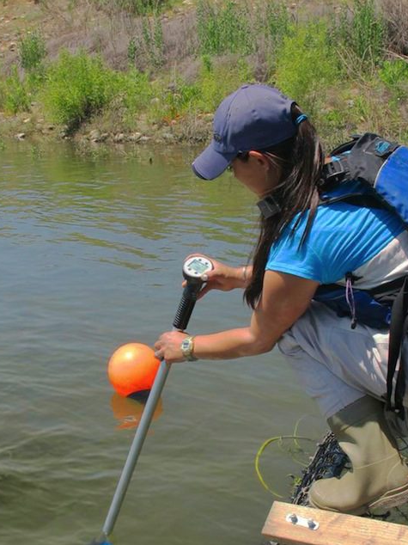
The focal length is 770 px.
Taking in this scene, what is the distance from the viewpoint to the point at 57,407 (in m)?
4.83

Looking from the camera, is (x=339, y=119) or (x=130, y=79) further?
(x=130, y=79)

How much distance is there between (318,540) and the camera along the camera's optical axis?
235 centimetres

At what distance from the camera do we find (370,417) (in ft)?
9.55

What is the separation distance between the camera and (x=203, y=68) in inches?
753

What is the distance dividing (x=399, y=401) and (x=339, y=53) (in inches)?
592

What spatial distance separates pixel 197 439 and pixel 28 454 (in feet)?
3.09

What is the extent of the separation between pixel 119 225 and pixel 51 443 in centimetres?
602

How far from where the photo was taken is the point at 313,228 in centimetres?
265

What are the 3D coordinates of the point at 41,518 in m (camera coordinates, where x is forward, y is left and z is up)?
(3.66, 0.78, -1.18)

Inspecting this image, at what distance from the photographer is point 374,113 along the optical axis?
1406cm

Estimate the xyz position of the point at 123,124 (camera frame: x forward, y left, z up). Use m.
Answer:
(19.18, 1.92, 3.55)

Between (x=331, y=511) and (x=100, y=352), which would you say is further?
(x=100, y=352)

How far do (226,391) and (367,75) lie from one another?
42.6ft

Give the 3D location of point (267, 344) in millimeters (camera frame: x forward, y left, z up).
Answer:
(2901, -241, -272)

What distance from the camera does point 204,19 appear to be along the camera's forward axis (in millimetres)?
21783

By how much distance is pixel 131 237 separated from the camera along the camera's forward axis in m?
9.52

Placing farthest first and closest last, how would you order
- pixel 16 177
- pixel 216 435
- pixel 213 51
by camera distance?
pixel 213 51 → pixel 16 177 → pixel 216 435

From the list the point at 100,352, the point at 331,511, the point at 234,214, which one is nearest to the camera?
the point at 331,511

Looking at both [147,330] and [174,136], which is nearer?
[147,330]

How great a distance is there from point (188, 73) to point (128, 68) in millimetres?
2798

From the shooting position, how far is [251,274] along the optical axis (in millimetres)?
2988

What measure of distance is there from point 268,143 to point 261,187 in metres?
0.20
